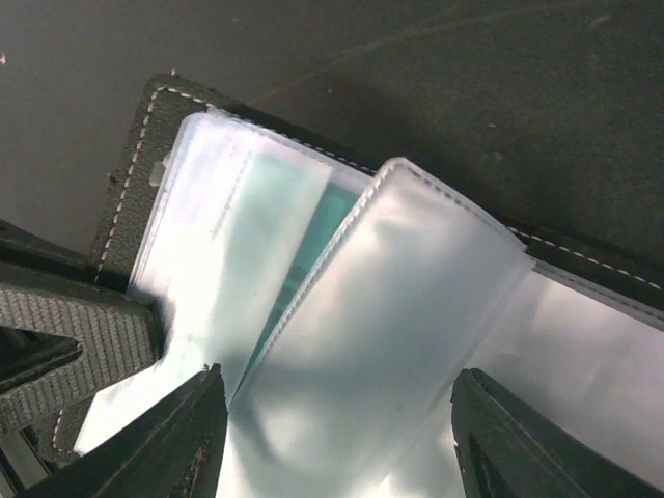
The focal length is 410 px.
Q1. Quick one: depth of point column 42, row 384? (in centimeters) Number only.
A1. 9

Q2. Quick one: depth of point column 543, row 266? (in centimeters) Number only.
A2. 9

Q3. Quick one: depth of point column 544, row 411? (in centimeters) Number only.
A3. 9

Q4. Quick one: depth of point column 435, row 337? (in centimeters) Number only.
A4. 9

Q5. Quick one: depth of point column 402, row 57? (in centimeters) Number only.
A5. 12

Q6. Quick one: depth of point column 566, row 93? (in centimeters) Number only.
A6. 10

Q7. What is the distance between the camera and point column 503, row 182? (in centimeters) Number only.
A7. 10

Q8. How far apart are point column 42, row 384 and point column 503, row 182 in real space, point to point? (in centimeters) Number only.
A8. 12

